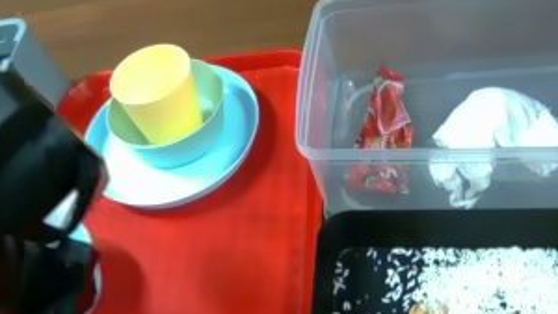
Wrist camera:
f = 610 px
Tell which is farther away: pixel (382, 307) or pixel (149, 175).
pixel (149, 175)
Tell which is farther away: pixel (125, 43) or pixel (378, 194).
pixel (125, 43)
